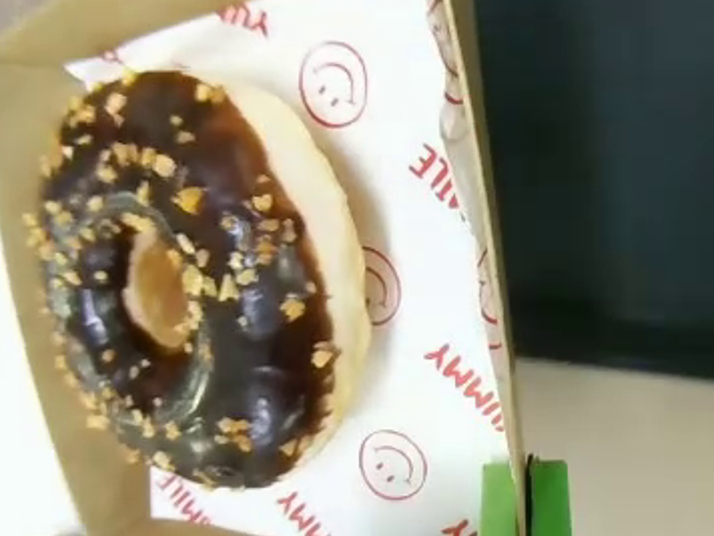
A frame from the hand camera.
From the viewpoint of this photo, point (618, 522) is 24 cm away.
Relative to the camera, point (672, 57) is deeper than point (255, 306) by 4 cm.
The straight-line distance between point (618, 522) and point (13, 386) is 30 cm.
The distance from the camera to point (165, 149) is 15 cm.
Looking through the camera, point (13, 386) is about 35 cm away.
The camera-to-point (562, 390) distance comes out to 23 cm.
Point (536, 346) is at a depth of 23 cm.
